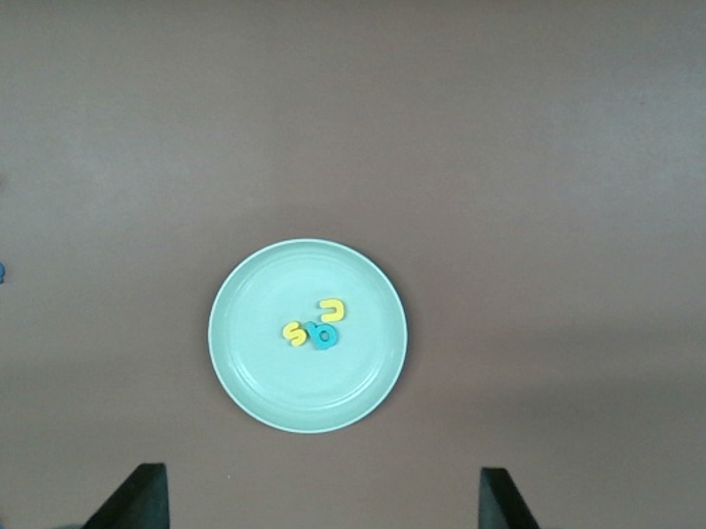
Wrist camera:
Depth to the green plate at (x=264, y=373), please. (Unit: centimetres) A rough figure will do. Approximately 55 centimetres.
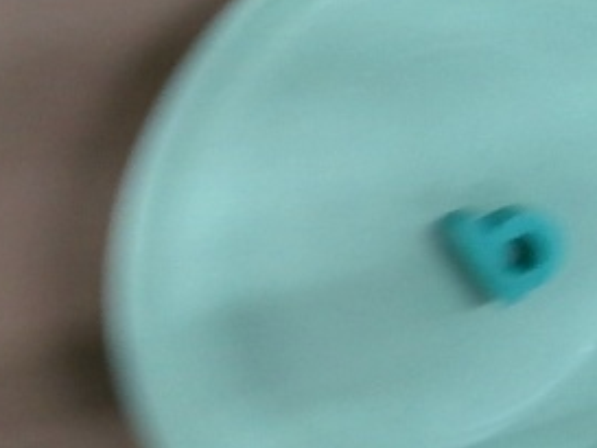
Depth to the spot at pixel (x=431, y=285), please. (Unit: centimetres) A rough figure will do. Approximately 25 centimetres.
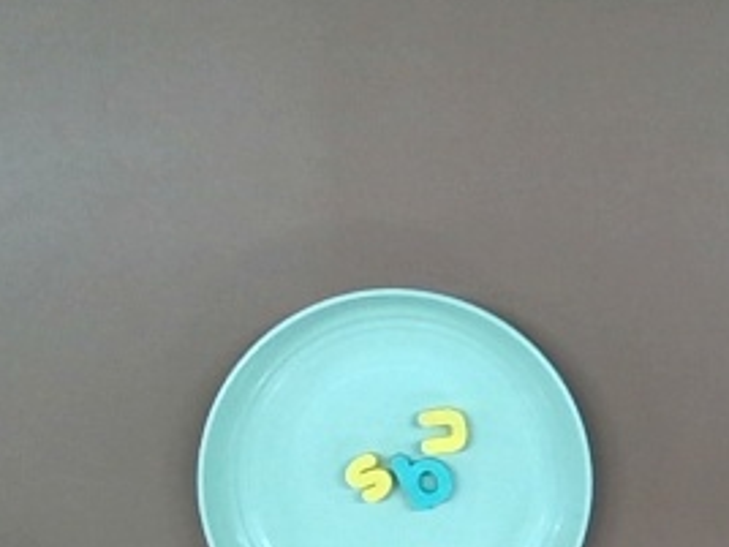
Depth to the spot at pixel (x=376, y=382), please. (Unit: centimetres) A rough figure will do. Approximately 55 centimetres.
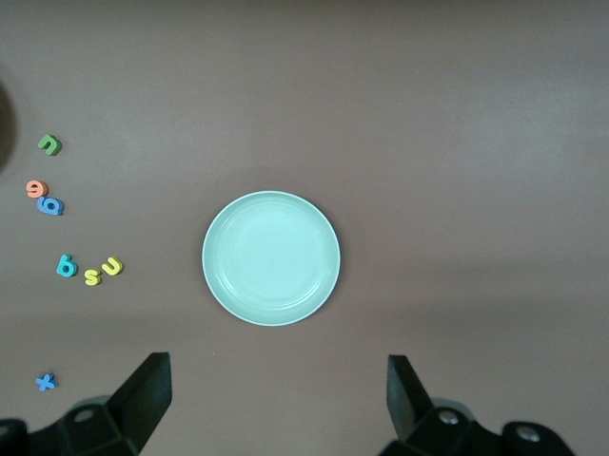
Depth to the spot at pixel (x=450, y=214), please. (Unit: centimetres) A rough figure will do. Approximately 54 centimetres.
